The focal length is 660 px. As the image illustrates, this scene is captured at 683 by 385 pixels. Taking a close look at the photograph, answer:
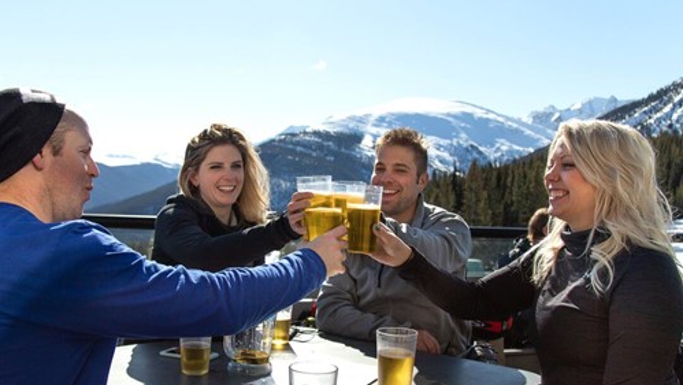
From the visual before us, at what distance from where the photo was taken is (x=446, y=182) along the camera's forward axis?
41.7m

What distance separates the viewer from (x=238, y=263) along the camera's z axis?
275 cm

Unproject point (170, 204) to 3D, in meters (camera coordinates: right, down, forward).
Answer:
(-0.83, 0.06, 3.15)

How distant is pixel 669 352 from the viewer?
6.71 feet

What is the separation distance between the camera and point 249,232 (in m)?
2.72

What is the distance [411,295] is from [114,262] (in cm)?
192

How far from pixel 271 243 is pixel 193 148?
92cm

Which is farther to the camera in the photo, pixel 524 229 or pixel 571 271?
pixel 524 229

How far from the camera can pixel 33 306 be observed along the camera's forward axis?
4.22ft

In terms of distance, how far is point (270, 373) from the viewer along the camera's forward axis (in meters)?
2.13

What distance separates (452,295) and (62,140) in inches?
69.6

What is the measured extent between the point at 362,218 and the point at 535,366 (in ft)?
11.6

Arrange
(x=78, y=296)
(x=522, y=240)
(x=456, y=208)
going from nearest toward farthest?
(x=78, y=296)
(x=522, y=240)
(x=456, y=208)

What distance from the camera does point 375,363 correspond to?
2336 mm

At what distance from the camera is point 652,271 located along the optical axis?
6.94 ft

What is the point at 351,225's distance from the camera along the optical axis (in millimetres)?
1962

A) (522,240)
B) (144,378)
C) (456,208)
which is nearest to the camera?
(144,378)

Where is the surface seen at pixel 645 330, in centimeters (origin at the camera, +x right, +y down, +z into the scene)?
(90, 41, 203)

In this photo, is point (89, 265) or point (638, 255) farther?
point (638, 255)

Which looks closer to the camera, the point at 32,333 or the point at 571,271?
the point at 32,333

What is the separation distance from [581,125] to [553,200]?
0.30 meters

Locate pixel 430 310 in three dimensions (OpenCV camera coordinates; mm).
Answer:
(405, 539, 3055)

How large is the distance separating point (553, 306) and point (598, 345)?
0.20 m
